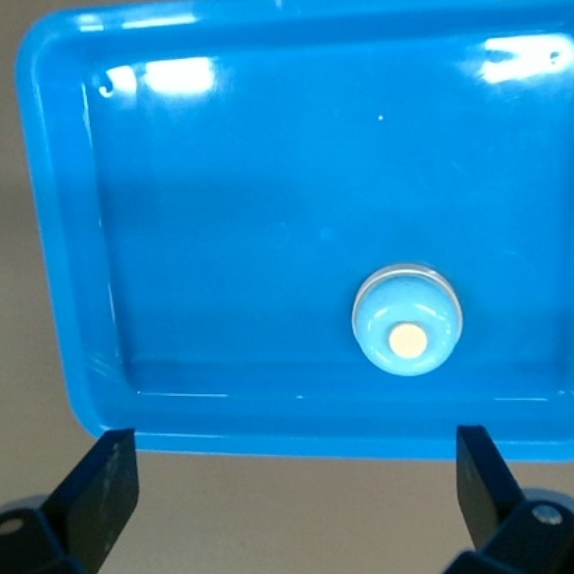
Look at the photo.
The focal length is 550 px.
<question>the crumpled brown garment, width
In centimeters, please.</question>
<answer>crumpled brown garment not visible</answer>
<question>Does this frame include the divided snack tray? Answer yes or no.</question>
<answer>no</answer>
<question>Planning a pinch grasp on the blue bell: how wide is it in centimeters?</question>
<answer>6.2 centimetres</answer>
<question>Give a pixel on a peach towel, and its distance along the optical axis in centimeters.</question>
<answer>not visible</answer>
